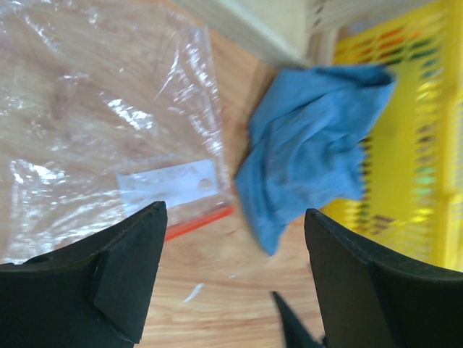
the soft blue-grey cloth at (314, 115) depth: 39 cm.
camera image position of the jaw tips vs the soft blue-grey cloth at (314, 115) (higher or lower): Lower.
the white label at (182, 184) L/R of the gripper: Left.
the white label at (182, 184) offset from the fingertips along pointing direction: 15 cm.
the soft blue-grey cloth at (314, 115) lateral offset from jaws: Right 10 cm.
